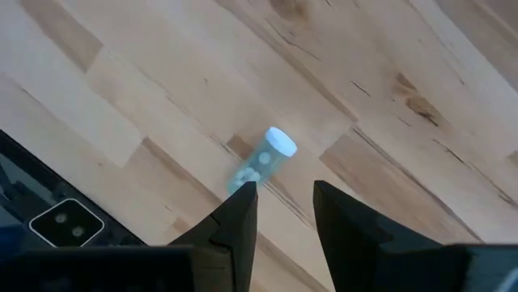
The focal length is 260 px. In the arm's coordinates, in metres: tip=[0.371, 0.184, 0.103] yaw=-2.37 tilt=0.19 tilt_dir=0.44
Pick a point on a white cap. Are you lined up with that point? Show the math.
White cap: pixel (281, 142)
Where the gripper would land: (301, 130)
Error right in the image ≈ -0.015 m
Error up in the image ≈ -0.008 m
Image right, in the arm's axes = (cos(yaw), sin(yaw)) = (cos(-2.37), sin(-2.37)) = (-0.717, -0.697)
Image up, in the arm's axes = (-sin(yaw), cos(yaw)) = (0.697, -0.717)
Move = error right × image right + error up × image up = -0.015 × (-0.717, -0.697) + (-0.008) × (0.697, -0.717) = (0.005, 0.016) m
Target = tip + move = (0.371, 0.184) + (0.005, 0.016) = (0.376, 0.200) m
Length of the move = √(0.005² + 0.016²) = 0.017 m
Lined up (within 0.02 m)? 0.017 < 0.02, so yes
